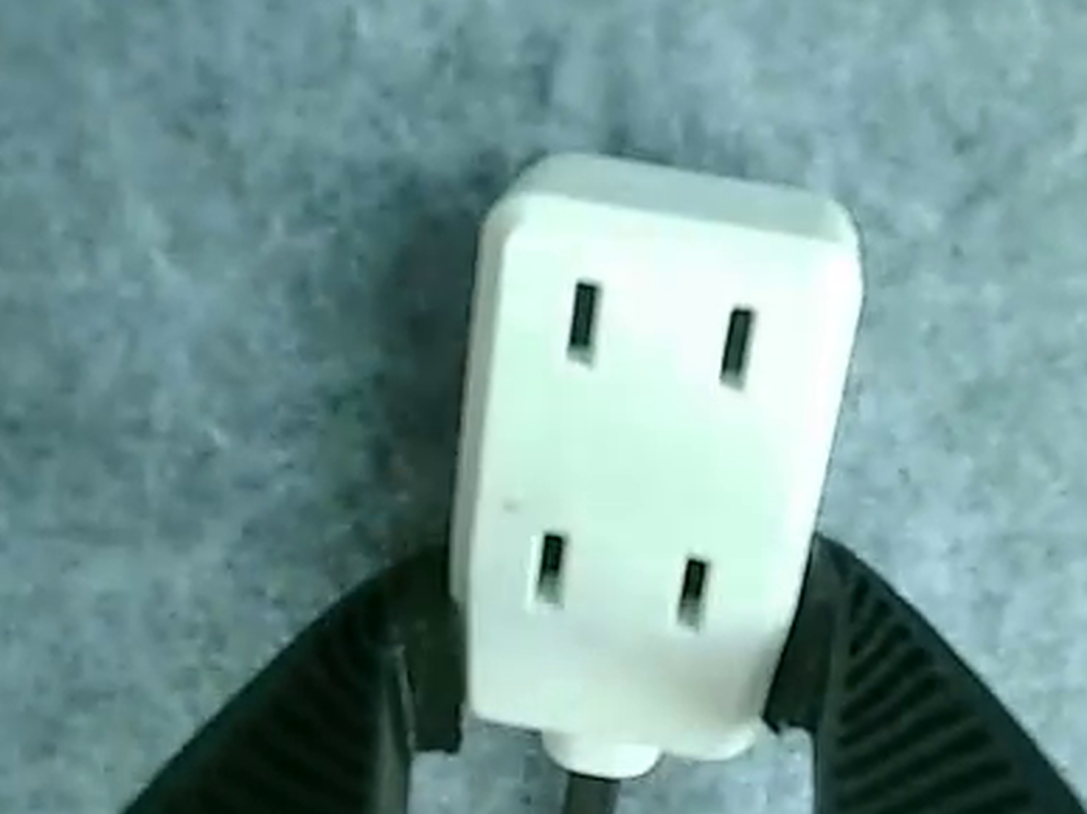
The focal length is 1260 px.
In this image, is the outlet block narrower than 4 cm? Yes.
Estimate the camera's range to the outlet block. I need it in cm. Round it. 10 cm.
